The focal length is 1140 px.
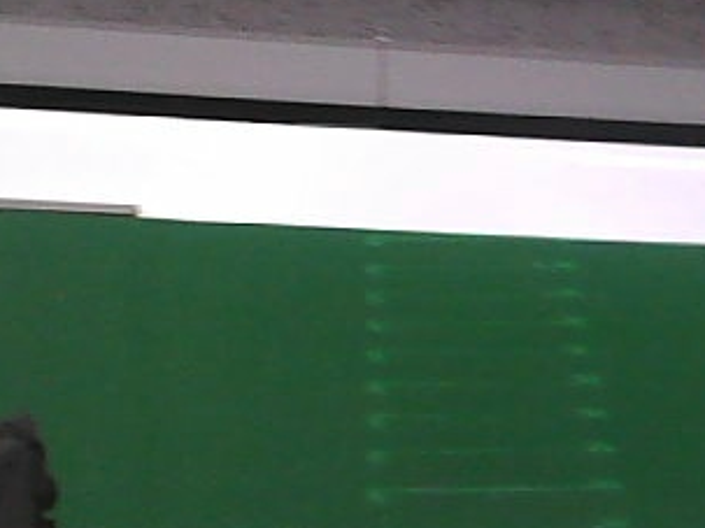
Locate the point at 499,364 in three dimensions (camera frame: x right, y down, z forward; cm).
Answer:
(5.1, 3.5, 39.8)

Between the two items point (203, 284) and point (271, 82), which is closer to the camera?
point (203, 284)

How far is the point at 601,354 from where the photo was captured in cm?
40.2

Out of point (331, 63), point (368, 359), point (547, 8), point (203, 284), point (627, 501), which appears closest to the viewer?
point (627, 501)

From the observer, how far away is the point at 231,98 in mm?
621

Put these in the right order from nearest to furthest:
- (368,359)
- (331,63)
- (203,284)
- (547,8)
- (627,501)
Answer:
(627,501), (368,359), (203,284), (547,8), (331,63)

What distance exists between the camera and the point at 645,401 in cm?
38.6

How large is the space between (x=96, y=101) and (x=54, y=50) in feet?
0.116

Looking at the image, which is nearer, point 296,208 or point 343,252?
point 343,252

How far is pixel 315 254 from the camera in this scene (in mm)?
438

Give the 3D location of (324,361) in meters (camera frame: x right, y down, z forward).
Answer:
(-0.009, 0.034, 0.396)

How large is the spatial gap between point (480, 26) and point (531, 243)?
0.169 meters

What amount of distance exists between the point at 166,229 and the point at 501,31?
0.221 m

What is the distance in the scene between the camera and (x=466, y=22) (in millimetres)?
572

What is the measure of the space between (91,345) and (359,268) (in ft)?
0.330

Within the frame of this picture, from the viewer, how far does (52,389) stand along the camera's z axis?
1.260 feet

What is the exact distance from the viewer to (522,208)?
57.1 centimetres

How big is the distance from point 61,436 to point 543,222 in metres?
0.277

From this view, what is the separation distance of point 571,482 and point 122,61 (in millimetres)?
357

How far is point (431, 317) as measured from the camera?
0.414 m

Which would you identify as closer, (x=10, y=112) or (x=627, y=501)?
(x=627, y=501)

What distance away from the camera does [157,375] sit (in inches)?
15.34

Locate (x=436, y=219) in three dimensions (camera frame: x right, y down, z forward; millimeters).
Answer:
(41, -22, 561)
